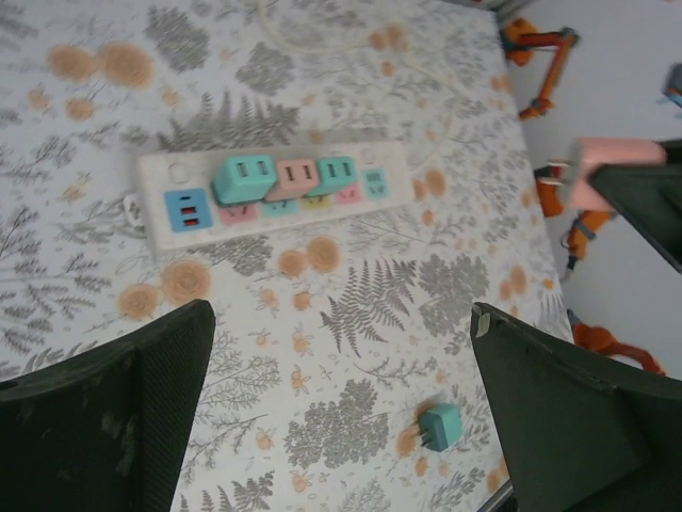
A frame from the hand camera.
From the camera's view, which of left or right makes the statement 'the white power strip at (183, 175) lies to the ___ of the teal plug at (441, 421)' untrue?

right

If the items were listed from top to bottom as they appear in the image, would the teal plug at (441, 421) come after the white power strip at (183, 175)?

yes

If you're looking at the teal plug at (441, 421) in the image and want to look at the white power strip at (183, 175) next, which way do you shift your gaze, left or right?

left

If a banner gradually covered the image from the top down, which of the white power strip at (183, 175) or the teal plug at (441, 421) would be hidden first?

the white power strip

